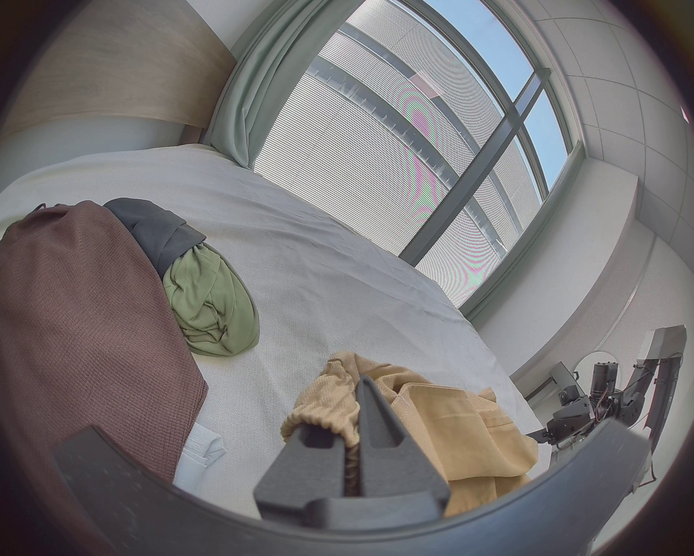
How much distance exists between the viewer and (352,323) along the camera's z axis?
34.6 centimetres

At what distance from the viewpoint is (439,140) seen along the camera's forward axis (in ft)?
3.36

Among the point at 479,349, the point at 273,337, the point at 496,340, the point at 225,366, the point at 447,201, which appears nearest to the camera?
the point at 225,366

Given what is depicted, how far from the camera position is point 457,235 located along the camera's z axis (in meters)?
1.38

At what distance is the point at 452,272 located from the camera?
159.6cm

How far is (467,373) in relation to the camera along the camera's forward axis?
46.3cm

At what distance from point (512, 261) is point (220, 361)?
225.7 cm

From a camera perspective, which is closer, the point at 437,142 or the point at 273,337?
the point at 273,337

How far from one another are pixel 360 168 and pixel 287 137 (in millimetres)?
462

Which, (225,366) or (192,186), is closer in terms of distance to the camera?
(225,366)

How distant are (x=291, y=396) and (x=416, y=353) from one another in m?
0.31

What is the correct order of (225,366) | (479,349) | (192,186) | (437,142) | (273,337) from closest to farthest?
(225,366) < (273,337) < (192,186) < (479,349) < (437,142)

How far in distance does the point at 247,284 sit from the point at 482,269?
209.1 centimetres

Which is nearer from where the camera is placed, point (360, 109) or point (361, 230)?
point (360, 109)

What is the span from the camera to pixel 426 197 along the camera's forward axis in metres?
1.27

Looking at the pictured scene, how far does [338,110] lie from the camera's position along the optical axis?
0.81 m

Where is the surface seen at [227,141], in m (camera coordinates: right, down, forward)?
(-0.564, -0.651, 0.669)

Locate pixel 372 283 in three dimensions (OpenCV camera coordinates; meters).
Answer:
(0.080, 0.016, 0.575)

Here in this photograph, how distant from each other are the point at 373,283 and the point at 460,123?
54.88 inches

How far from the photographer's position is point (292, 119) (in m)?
0.79

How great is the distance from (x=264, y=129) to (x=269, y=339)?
1.03 m

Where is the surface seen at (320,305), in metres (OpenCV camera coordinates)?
(-0.046, 0.048, 0.332)

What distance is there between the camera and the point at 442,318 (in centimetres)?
76.0
